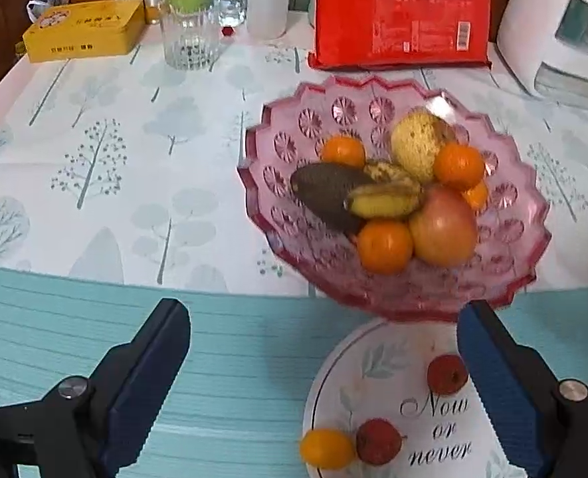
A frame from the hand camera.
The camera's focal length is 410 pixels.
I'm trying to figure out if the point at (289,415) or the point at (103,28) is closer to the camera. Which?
The point at (289,415).

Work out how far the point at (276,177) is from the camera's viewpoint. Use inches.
13.7 in.

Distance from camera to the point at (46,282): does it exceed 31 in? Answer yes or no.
No.

